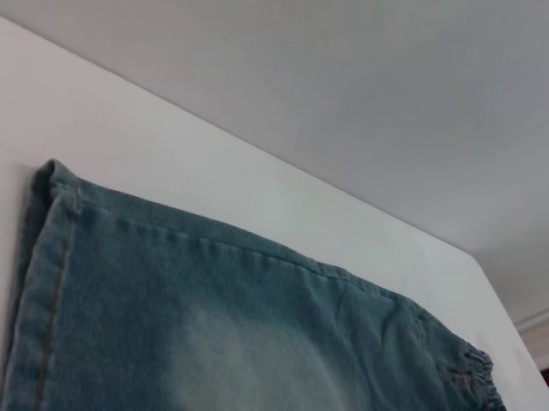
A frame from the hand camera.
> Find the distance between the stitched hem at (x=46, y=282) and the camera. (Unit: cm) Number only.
23.5
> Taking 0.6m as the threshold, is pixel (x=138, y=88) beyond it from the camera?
No
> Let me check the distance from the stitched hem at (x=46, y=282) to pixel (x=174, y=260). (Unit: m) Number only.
0.085
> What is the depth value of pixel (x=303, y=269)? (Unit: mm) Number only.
407
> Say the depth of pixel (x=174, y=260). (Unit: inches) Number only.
12.1
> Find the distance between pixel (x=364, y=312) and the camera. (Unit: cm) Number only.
44.7
